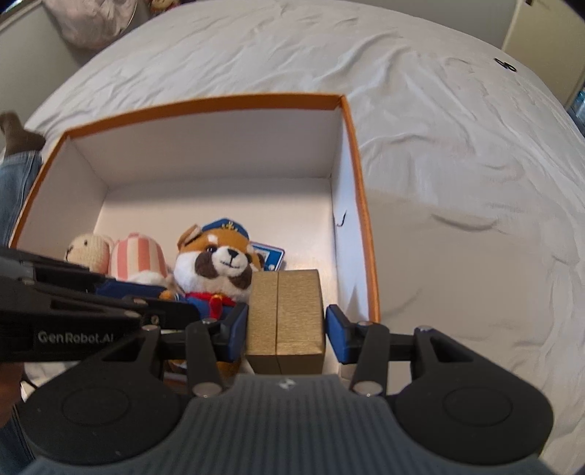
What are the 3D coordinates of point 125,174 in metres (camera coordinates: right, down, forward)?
(-0.206, -0.090, 0.286)

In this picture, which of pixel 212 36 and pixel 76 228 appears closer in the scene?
pixel 76 228

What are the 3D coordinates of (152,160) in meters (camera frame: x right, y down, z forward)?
(-0.157, -0.098, 0.270)

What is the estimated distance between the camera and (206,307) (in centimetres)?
18.2

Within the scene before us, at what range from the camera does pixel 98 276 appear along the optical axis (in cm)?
14.8

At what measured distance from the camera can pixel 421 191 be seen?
1.006ft

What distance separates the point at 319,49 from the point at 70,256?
587 mm

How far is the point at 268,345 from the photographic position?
4.79 inches

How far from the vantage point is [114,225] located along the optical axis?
28.4 centimetres

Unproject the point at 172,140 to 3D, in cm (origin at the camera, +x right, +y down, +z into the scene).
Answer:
(-12.1, -10.9, 24.5)

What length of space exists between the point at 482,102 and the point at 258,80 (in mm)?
474

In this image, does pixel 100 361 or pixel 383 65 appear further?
pixel 383 65

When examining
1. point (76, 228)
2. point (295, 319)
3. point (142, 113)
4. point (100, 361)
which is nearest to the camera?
point (100, 361)

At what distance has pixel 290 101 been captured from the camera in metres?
0.21

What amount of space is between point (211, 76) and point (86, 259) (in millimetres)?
398

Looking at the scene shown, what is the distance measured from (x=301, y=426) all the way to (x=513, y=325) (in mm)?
323

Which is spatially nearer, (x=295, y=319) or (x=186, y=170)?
(x=295, y=319)

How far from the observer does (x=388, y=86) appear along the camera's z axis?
413 millimetres

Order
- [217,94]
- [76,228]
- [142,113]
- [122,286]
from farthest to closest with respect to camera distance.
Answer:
1. [217,94]
2. [76,228]
3. [142,113]
4. [122,286]

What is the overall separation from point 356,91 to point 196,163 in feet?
0.98

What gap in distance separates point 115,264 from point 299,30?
0.69 metres

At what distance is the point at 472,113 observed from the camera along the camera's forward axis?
1.303ft

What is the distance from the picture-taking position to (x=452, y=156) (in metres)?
0.34
